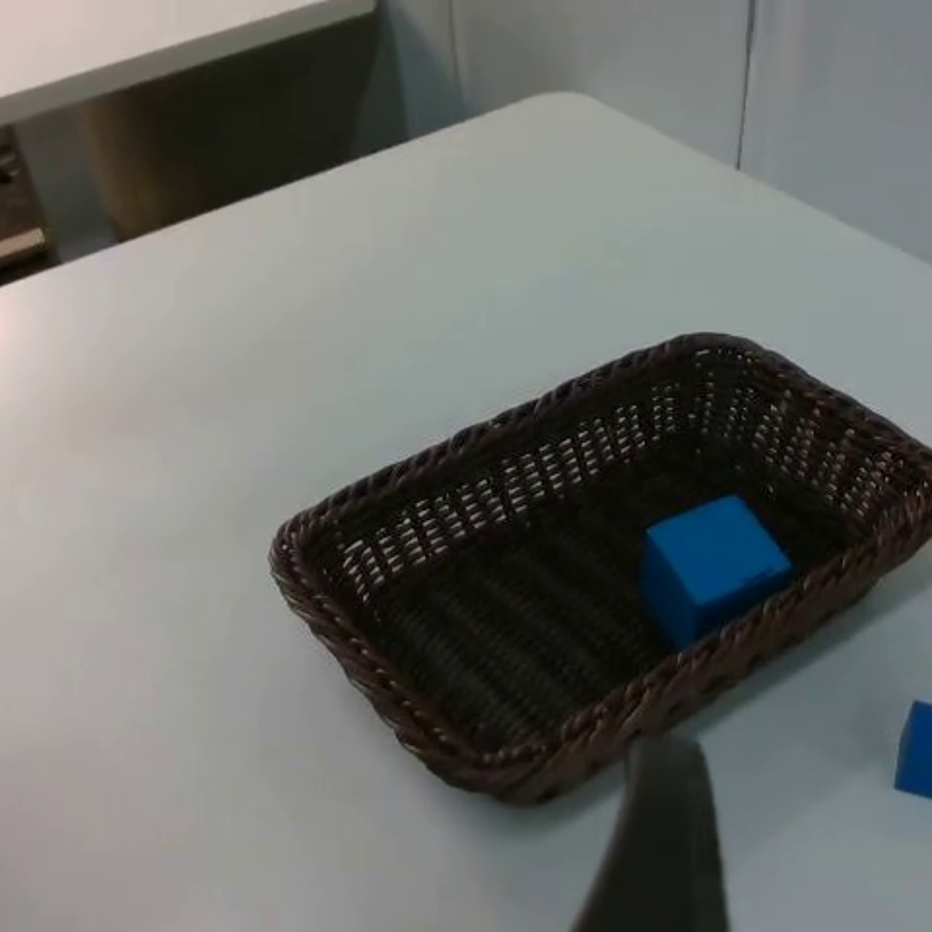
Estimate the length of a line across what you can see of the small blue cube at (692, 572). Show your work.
Physical size: about 6.6 cm
Edge pixels: (647, 603), (762, 526)
Size in the image = sqrt((762 - 647)^2 + (603 - 526)^2) = 138 px
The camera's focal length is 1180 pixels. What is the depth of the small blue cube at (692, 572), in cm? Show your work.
Distance = focal length * physical size / size in the image = 1180 * 6.6 / 138 = 56.4 cm
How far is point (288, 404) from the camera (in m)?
0.726
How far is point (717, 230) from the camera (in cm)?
87.5
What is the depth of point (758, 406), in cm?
64.4
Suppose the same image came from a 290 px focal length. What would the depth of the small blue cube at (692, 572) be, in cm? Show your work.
Distance = focal length * physical size / size in the image = 290 * 6.6 / 138 = 13.9 cm
